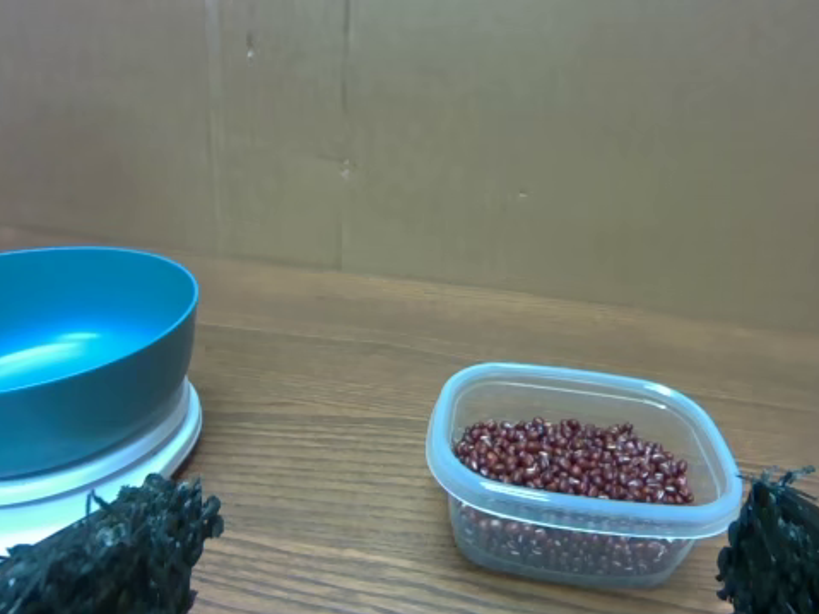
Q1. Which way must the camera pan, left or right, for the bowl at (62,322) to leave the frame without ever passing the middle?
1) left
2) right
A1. 2) right

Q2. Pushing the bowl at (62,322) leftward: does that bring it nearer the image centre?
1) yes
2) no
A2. 2) no

